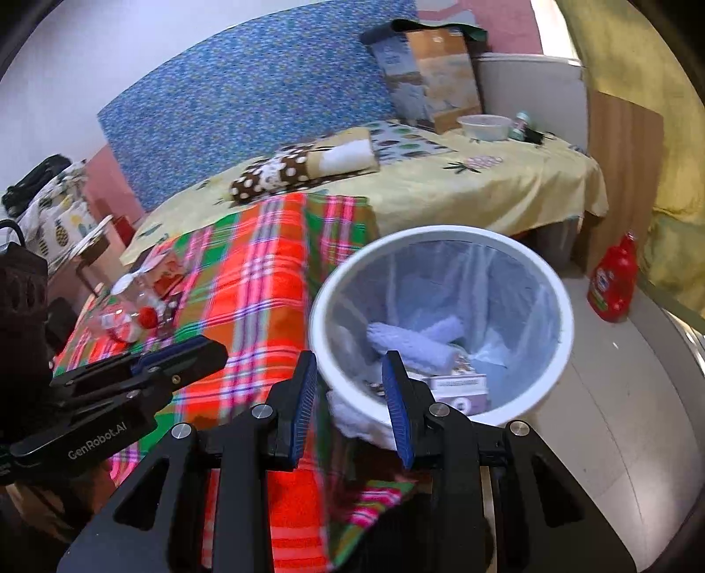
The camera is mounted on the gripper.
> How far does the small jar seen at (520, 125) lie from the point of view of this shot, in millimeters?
718 millimeters
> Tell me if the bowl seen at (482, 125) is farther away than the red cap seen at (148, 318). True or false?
true
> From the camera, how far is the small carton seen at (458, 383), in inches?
7.9 inches
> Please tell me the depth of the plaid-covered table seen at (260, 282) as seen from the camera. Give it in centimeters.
30.6 centimeters
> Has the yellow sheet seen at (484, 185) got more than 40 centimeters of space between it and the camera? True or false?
true
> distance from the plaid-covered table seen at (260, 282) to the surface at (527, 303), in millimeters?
305 millimeters
